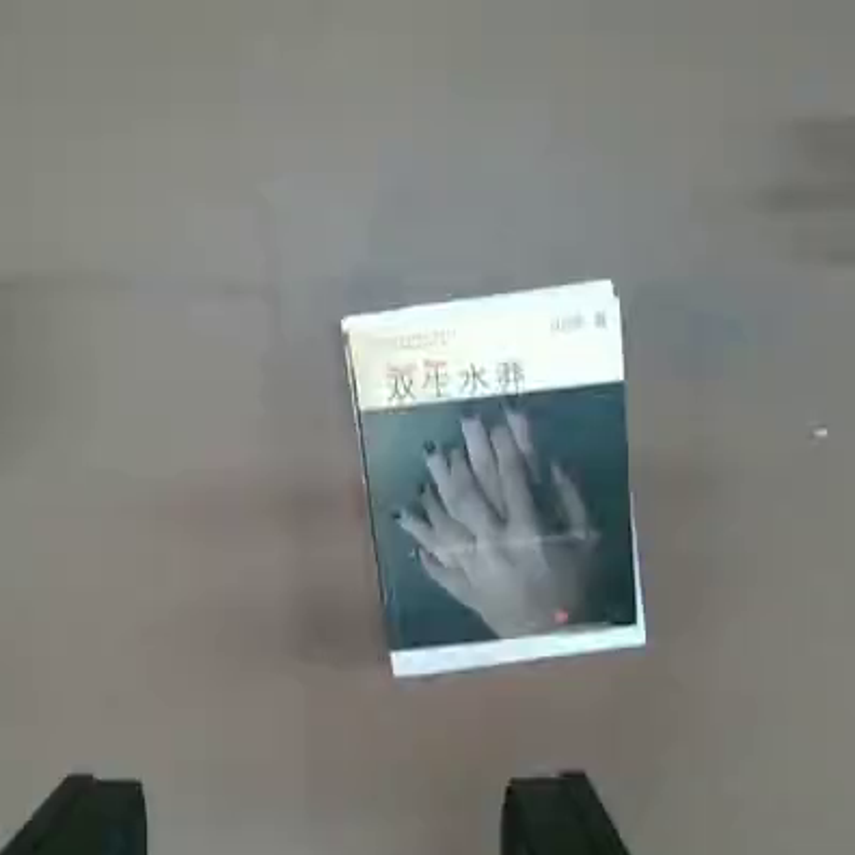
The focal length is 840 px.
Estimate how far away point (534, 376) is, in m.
0.519
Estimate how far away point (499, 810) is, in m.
0.634
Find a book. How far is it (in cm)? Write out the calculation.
Location: (491, 400)
Edge pixels: (478, 299), (526, 659)
Span in pixels = √((526 - 478)² + (659 - 299)²) = 363 px
True span ≈ 23.4 cm
Depth = focal length × true span / span in pixels = 840 × 23.4 / 363 = 54.1 cm
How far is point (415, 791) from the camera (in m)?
0.631
